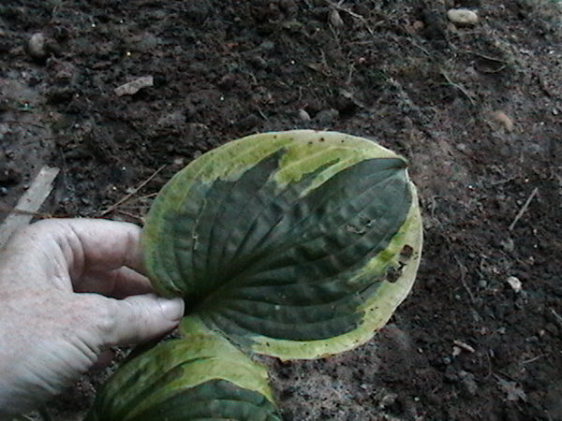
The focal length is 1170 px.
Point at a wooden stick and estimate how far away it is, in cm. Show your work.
Pixel: (131, 194)
Opposite edges: (100, 215), (165, 166)
Apparent size = √((165 − 100)² + (215 − 166)²) = 81 px
Physical size ≈ 5.7 cm
Depth = focal length × physical size ÷ apparent size = 1170 × 5.7 ÷ 81 = 82.3 cm
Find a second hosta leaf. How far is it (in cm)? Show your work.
Pixel: (288, 240)
Opposite edges: (145, 246), (421, 235)
Apparent size = √((421 − 145)² + (246 − 235)²) = 276 px
Physical size ≈ 15.0 cm
Depth = focal length × physical size ÷ apparent size = 1170 × 15.0 ÷ 276 = 63.6 cm
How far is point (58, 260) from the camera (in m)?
0.632
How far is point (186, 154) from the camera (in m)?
0.858
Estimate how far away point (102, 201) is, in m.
0.831
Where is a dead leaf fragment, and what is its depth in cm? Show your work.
Pixel: (134, 86)
Opposite edges: (115, 94), (153, 79)
Apparent size = √((153 − 115)² + (94 − 79)²) = 41 px
Physical size ≈ 3.1 cm
Depth = focal length × physical size ÷ apparent size = 1170 × 3.1 ÷ 41 = 88.5 cm
